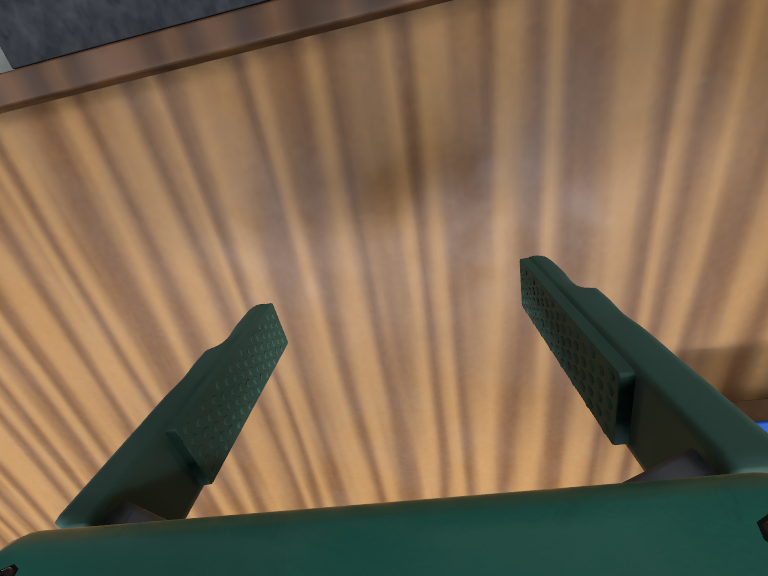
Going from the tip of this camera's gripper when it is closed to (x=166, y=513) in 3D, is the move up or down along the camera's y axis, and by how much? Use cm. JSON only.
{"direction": "down", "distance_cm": 4.8}

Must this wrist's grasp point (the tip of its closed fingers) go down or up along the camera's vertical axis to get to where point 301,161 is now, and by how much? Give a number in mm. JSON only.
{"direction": "up", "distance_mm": 82}

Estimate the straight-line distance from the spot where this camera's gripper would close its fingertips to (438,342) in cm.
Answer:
11.3

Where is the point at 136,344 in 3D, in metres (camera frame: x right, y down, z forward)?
(-0.194, 0.044, 0.265)

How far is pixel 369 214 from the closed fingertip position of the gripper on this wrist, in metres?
0.085

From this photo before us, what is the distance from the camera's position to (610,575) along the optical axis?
3.3cm

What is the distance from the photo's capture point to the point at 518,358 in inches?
9.87

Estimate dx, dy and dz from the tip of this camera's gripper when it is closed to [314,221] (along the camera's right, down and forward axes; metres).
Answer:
(-0.049, -0.049, 0.069)

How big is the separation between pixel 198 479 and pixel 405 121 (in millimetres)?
184

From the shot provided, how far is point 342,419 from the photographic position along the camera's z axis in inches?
11.31

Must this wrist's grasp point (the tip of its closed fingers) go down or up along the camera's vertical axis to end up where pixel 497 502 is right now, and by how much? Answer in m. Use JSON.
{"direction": "down", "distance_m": 0.019}

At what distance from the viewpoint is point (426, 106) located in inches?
7.23

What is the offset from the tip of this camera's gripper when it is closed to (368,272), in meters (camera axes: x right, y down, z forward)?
(-0.015, -0.018, 0.082)

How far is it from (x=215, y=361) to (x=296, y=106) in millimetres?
146

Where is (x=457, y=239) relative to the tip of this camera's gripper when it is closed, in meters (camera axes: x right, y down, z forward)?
(0.042, -0.038, 0.068)

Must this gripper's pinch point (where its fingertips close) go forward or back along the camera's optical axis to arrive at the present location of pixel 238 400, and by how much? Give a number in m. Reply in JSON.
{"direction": "back", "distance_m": 0.033}

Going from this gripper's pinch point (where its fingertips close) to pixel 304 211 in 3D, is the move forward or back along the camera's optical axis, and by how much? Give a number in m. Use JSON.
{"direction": "forward", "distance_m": 0.066}

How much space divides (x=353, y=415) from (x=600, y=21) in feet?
0.969

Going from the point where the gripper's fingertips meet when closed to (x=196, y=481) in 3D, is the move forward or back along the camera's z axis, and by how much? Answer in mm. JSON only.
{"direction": "back", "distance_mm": 52}

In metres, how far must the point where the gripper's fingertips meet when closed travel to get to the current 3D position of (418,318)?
0.098
